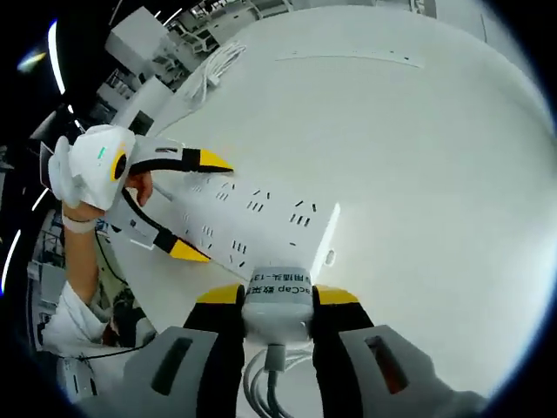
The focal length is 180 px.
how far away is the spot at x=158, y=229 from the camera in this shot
0.166 metres.

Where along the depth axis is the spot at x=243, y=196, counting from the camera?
0.181 metres.

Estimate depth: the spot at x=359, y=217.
0.157 metres.

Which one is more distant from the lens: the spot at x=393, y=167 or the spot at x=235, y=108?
The spot at x=235, y=108.

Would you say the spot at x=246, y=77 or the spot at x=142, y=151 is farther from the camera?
The spot at x=246, y=77.

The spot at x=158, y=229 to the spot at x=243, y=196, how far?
0.100 metres.

